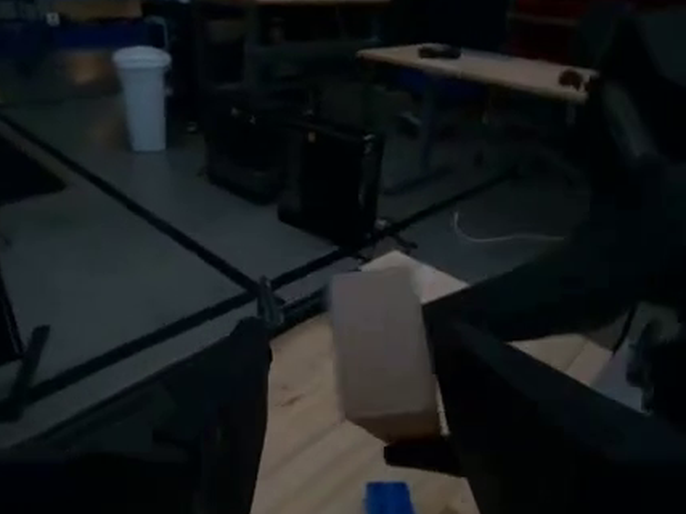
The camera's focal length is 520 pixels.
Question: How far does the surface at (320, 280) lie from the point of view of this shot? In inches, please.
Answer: 87.9

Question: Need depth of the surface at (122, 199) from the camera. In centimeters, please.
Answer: 280.1

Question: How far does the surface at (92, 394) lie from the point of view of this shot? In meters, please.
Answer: 1.562

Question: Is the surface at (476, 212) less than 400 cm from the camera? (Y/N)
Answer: Y

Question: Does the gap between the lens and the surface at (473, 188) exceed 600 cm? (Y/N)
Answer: N

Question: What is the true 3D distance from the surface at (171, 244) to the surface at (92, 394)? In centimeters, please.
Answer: 97.1

